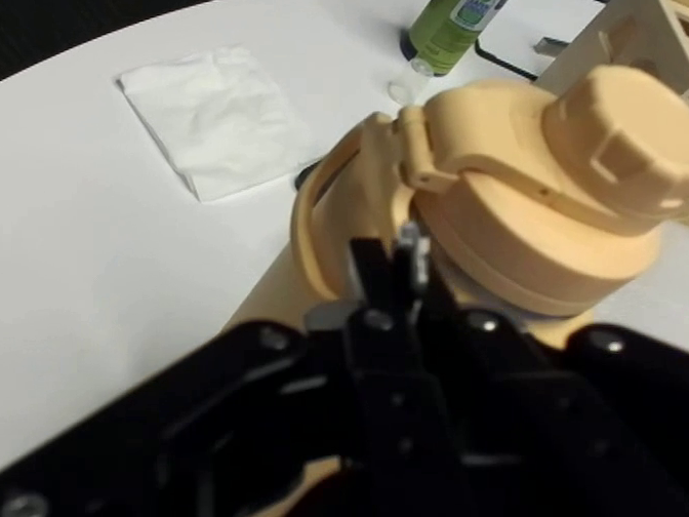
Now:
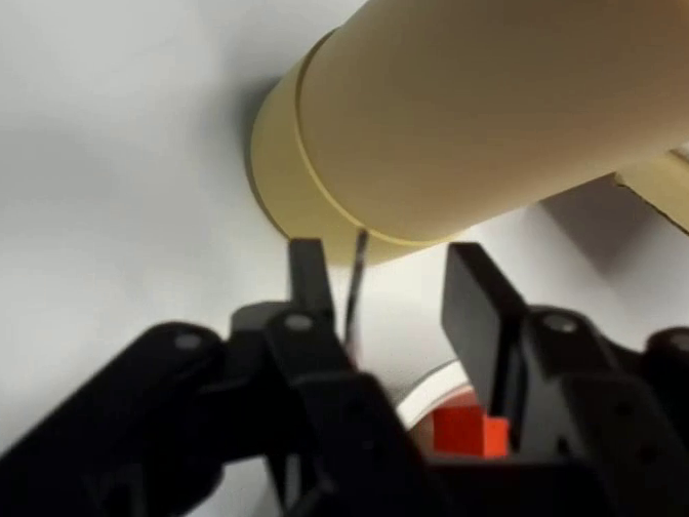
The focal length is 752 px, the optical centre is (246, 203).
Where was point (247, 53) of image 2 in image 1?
[153, 355]
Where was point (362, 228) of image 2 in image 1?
hidden
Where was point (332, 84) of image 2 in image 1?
hidden
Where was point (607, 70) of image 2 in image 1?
hidden
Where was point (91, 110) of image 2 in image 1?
[7, 418]
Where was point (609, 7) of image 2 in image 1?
hidden
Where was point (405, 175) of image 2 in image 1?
hidden
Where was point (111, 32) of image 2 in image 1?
[30, 346]
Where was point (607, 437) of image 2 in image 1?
on the gripper
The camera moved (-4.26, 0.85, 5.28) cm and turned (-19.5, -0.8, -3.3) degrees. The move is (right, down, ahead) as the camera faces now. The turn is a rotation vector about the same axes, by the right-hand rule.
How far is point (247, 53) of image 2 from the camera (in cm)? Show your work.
Match in image 1: (153, 355)
Lens distortion: small
Without the rotation = (153, 355) rotated by (19.5, 0.8, 3.3) degrees = (163, 91)
Disparity in x = 163 − 247 = -84 px
Pixels from centre = 163 − 246 = -83 px
Depth = (focal length × move right − pixels from centre × move ahead) ÷ disparity = (752 × (-4.26) − (-83) × 5.28) ÷ (-84) = (-3203.52 − (-438.24)) ÷ (-84) = -2765.28 ÷ (-84) = 32.9 cm
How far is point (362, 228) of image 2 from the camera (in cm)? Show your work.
Match in image 1: hidden, so can't triangulate
Depth ≈ 27.5 cm
